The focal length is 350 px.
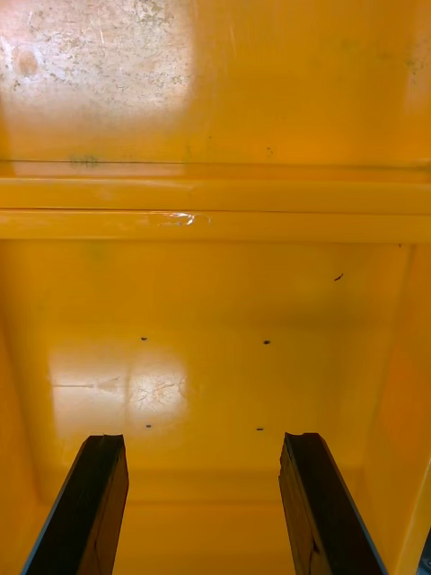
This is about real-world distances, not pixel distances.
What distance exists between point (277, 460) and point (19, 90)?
34.6 centimetres

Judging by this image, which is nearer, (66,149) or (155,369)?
(66,149)

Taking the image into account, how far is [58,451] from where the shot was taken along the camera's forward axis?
31.1 cm

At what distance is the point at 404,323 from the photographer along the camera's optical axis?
26.0 centimetres

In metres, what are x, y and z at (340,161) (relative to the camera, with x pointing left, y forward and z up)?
(-0.087, 0.228, 0.076)

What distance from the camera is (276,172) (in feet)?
0.68

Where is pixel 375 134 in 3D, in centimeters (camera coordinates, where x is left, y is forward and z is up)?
(-10.7, 22.2, 9.2)

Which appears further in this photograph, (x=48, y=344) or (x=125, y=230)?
(x=48, y=344)

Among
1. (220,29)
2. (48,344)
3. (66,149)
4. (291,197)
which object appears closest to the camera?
(291,197)

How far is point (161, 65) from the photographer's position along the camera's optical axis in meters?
0.21

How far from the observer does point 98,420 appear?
298mm

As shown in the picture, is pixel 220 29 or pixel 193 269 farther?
pixel 193 269

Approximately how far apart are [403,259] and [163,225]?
17.9cm

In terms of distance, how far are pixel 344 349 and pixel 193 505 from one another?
0.21 m

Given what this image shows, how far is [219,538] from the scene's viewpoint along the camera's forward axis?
1.023 ft

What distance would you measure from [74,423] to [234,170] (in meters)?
0.24

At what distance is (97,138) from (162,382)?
186 millimetres

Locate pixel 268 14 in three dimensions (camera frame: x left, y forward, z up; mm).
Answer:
(-35, 200, 151)

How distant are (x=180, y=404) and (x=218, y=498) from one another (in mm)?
116

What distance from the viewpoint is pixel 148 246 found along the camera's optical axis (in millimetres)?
245

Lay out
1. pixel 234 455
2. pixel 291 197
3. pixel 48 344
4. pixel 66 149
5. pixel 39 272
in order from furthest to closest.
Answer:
pixel 234 455 > pixel 48 344 > pixel 39 272 > pixel 66 149 > pixel 291 197

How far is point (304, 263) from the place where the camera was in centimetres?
25.1

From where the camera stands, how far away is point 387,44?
206 mm
